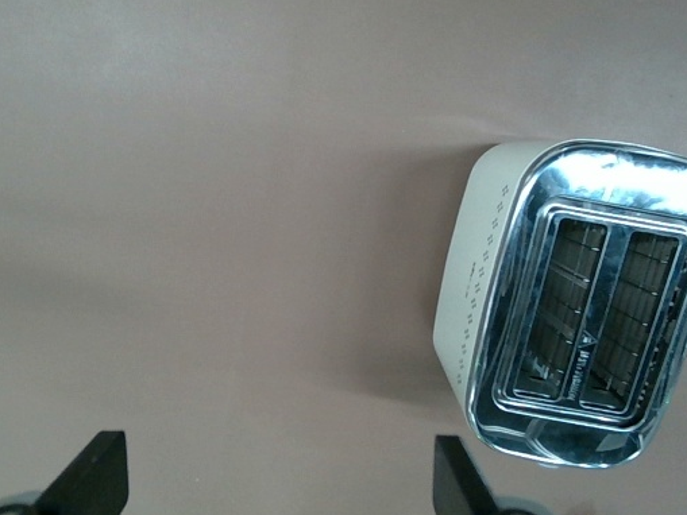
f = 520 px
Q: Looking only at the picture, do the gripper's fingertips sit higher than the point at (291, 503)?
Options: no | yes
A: yes
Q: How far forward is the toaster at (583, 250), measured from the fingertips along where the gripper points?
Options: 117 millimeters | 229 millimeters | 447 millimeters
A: 229 millimeters
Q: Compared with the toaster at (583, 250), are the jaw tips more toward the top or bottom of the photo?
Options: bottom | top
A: bottom
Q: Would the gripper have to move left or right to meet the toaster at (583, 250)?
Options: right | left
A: right
